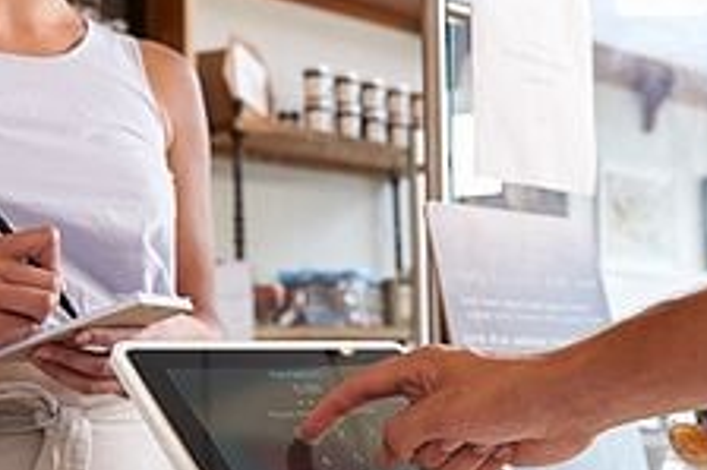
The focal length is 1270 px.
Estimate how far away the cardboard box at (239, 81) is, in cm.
271.1
